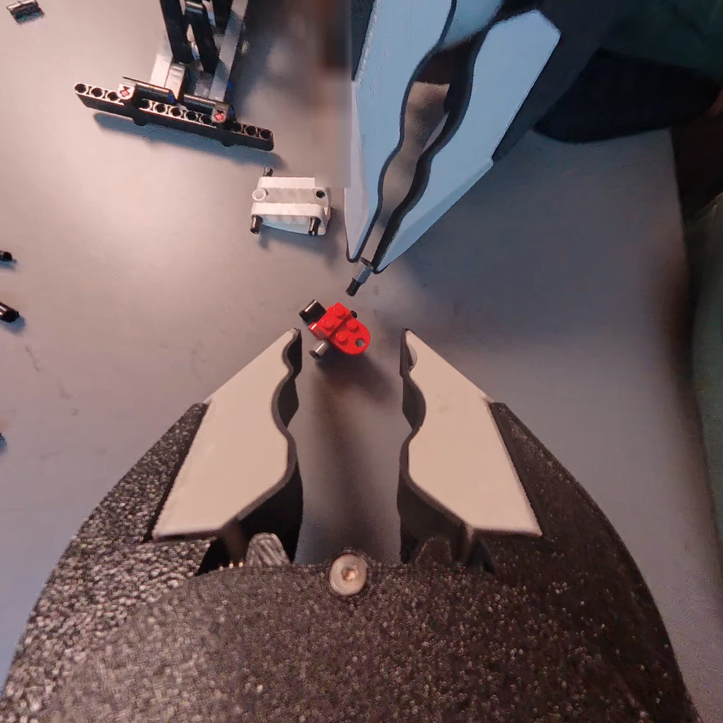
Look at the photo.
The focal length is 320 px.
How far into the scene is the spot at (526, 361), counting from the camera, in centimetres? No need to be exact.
About 18 cm.
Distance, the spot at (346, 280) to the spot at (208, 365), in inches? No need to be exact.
Around 3 in, point to point.
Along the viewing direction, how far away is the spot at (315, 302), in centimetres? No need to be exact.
Around 16 cm.
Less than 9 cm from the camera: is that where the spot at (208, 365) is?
No
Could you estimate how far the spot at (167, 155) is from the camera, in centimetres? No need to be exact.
I'd say 18 cm.
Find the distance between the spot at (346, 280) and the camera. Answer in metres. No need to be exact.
0.18 m from the camera.
